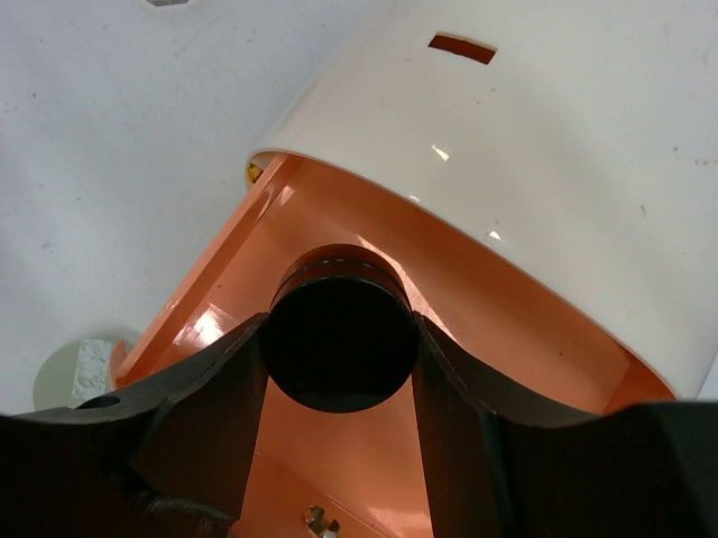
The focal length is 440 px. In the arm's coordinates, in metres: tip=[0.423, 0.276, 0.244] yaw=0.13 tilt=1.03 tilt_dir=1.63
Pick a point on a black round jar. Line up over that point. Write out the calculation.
Black round jar: pixel (337, 331)
Where the gripper would land: (340, 324)
Error right in the picture ≈ -0.002 m
Error up in the picture ≈ -0.003 m
Picture right, in the arm's axes = (cos(yaw), sin(yaw)) = (cos(0.13), sin(0.13)) = (0.992, 0.130)
Picture up, in the arm's axes = (-sin(yaw), cos(yaw)) = (-0.130, 0.992)
Move = error right * picture right + error up * picture up = -0.002 * (0.992, 0.130) + (-0.003) * (-0.130, 0.992) = (-0.002, -0.003) m
New position = tip + move = (0.423, 0.276) + (-0.002, -0.003) = (0.421, 0.273) m
Distance to move = sqrt((-0.002)^2 + (-0.003)^2) = 0.004 m
Lined up already (within 0.02 m)? 0.004 < 0.02, so yes
